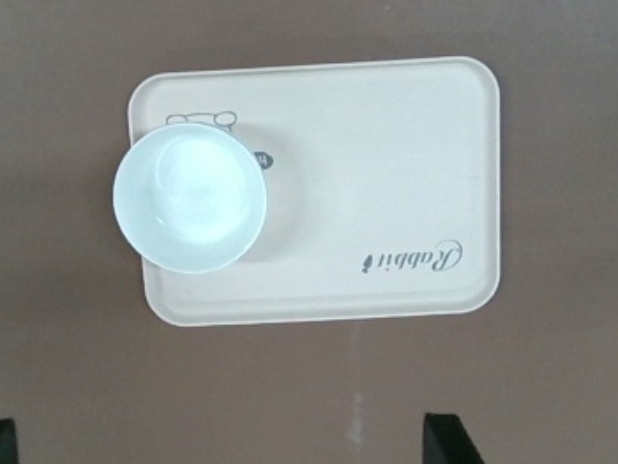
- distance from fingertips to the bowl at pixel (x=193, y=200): 41 cm
